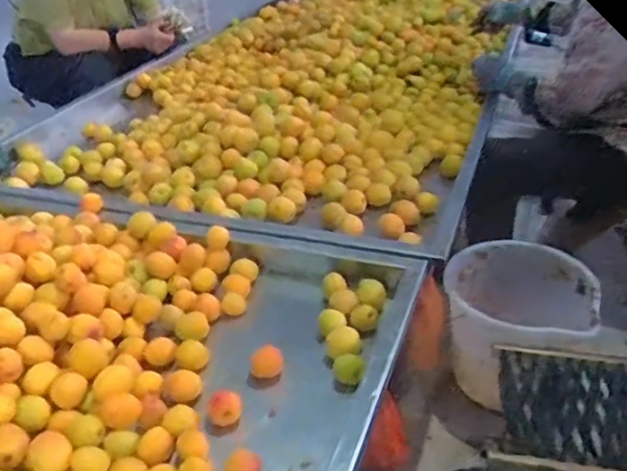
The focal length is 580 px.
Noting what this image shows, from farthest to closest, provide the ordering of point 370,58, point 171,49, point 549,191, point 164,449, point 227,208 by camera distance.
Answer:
point 171,49
point 370,58
point 549,191
point 227,208
point 164,449

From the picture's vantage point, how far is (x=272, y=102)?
1285 mm

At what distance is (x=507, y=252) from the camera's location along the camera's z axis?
114.5cm

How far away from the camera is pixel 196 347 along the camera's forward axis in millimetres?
760

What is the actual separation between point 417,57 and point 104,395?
4.089 feet

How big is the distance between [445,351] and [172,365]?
615 mm

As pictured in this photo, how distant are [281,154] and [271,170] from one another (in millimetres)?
50

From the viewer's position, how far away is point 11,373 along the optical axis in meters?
0.66

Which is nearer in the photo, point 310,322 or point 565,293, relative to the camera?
point 310,322

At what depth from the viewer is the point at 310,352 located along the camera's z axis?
0.79 m

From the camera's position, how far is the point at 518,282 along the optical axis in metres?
1.11

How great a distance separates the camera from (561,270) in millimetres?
1088

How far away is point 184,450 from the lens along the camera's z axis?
63.5cm

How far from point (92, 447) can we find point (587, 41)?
104.9cm

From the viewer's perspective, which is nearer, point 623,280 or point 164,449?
point 164,449

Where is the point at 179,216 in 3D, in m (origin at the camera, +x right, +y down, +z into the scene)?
(-0.219, -0.031, 0.949)

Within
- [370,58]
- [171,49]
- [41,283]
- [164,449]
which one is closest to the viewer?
[164,449]

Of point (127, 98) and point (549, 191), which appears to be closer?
point (549, 191)

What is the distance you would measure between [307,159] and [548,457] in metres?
0.65

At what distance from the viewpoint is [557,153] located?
1.21m

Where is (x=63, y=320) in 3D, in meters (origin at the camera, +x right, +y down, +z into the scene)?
(-0.307, 0.104, 0.716)

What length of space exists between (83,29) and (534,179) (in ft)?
4.27

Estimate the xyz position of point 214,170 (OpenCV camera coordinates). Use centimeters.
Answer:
(-18.4, -12.1, 108.1)
